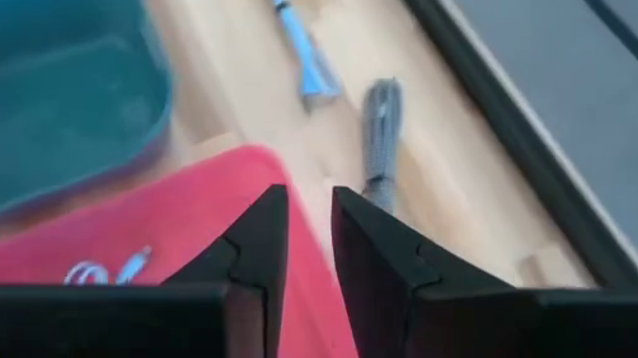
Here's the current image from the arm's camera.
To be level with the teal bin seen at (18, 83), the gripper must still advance 200 millimeters.
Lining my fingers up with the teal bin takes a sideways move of 197 millimeters to the left.
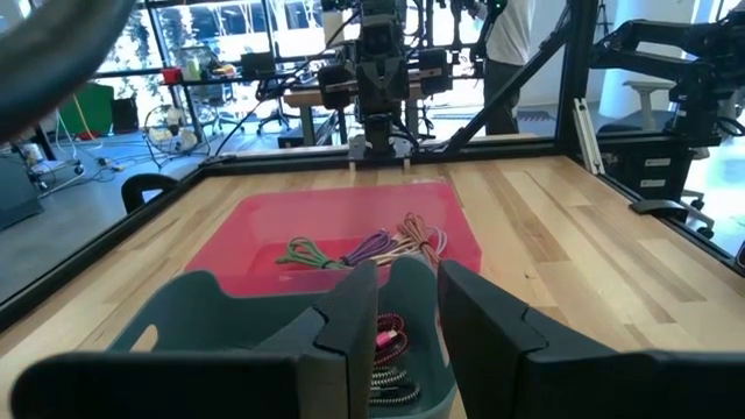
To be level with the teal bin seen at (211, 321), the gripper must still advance 166 millimeters.
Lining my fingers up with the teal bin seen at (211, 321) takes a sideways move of 147 millimeters to the left.
